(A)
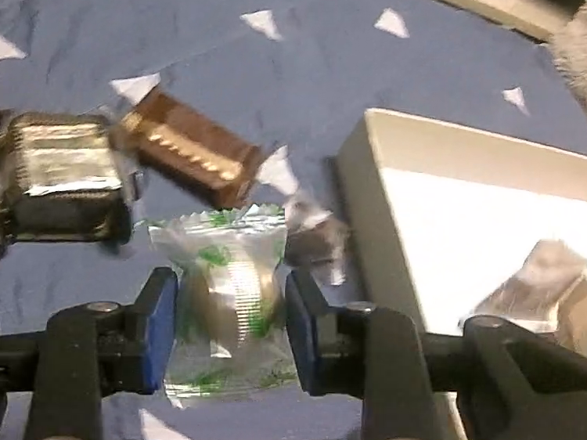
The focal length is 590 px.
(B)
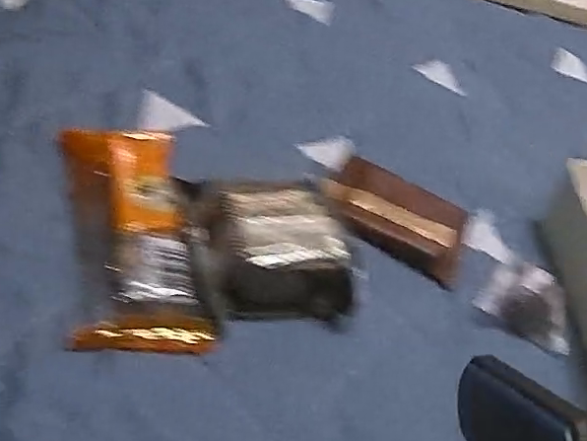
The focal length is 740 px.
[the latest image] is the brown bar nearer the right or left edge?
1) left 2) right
2
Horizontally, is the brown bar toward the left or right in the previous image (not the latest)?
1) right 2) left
2
